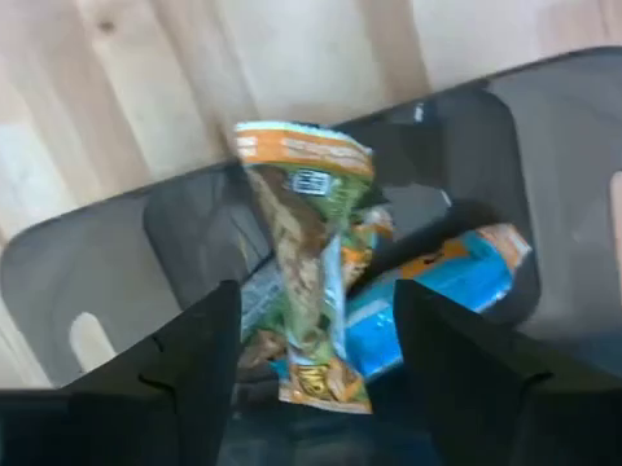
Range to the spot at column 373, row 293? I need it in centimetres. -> 18.5 centimetres.
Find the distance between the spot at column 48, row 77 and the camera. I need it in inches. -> 7.1 inches.
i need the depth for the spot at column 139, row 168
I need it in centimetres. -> 19.4 centimetres.
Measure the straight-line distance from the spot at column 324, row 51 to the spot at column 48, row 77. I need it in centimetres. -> 12.4 centimetres.
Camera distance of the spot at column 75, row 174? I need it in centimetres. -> 19.6 centimetres.
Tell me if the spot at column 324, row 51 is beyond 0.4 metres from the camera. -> No.
